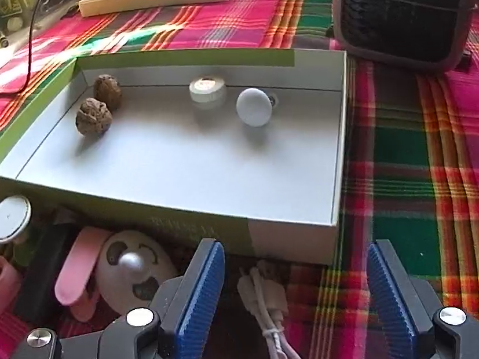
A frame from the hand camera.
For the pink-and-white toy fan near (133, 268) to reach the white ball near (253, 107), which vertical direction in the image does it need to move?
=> up
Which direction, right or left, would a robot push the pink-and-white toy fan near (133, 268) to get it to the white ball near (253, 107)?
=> right
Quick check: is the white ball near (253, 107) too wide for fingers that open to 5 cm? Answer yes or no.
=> no
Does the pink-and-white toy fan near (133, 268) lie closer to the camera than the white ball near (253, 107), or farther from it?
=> closer
